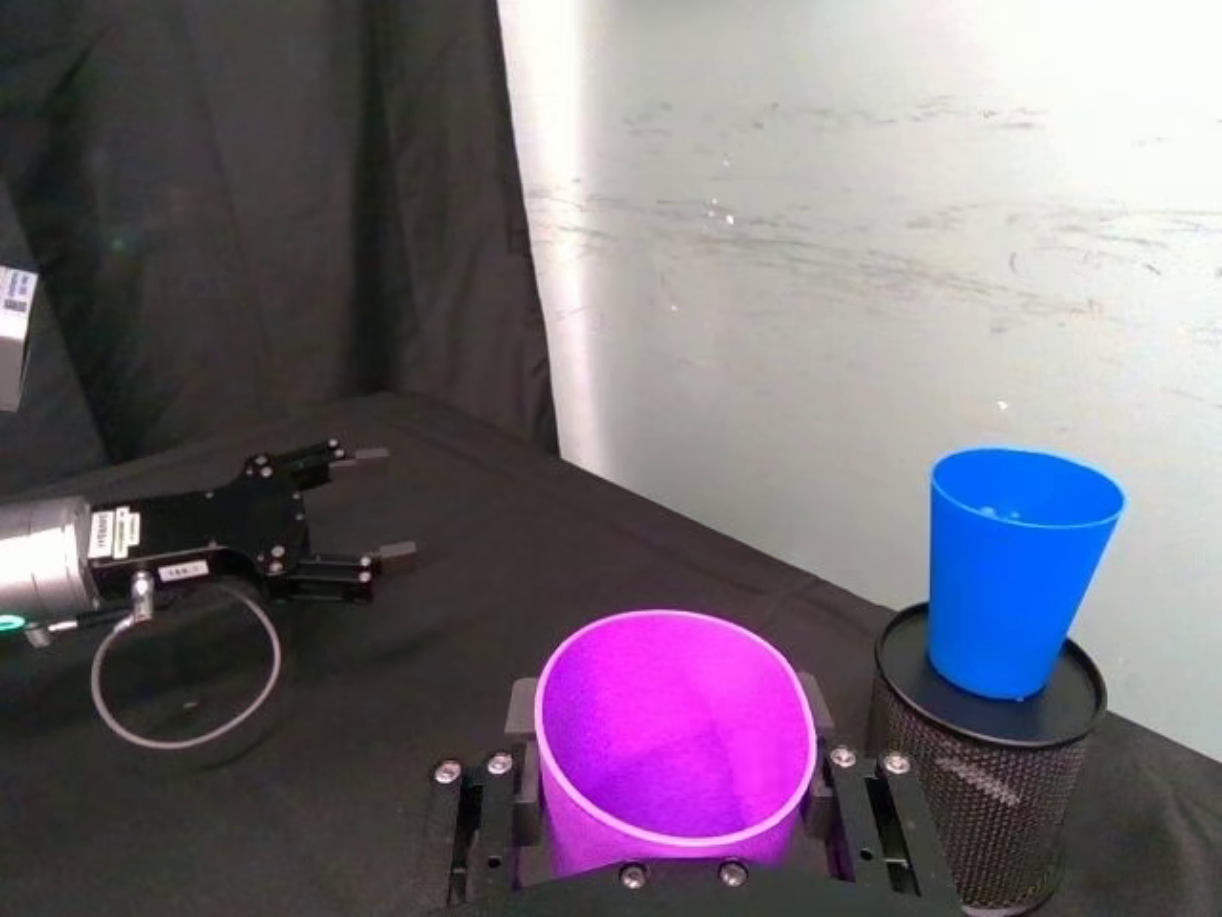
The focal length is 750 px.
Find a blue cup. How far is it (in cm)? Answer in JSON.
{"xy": [999, 581], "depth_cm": 25.8}
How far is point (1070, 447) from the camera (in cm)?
65.3
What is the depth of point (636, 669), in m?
0.163
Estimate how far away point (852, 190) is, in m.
0.721
